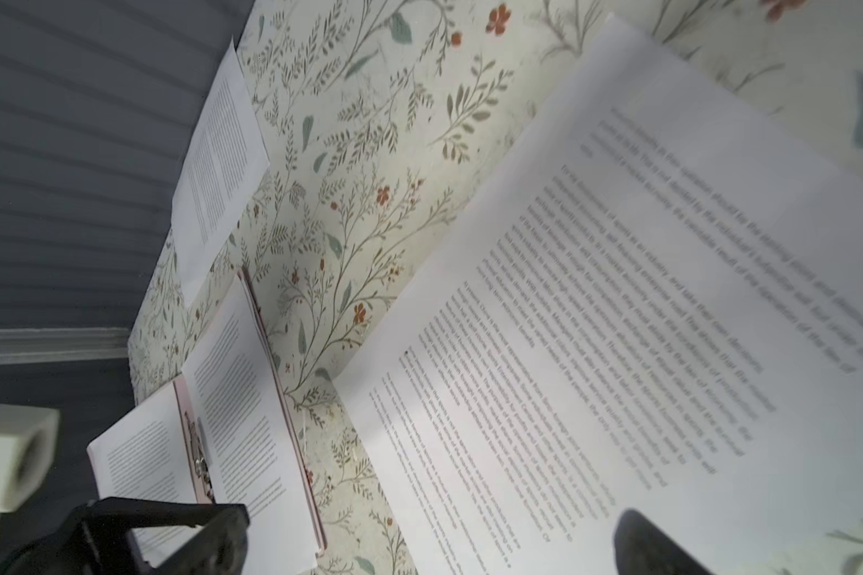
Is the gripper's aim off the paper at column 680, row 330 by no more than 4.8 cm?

No

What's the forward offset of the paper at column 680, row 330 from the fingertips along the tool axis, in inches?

Close to 3.2 in.

